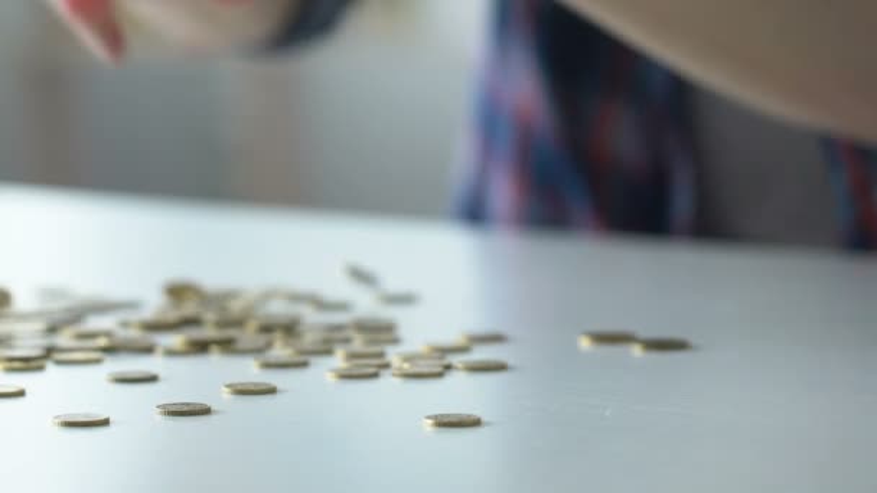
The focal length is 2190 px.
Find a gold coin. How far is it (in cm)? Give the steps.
Pixel: (659, 345)
Edge pixels: (632, 348), (690, 343)
Apparent size = sqrt((690 - 632)**2 + (348 - 343)**2) = 58 px
True size ~ 2.2 cm
Depth = focal length * true size / apparent size = 2190 * 2.2 / 58 = 83.1 cm
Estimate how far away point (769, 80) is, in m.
0.763
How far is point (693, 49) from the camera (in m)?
0.747
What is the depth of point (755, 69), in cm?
75.8
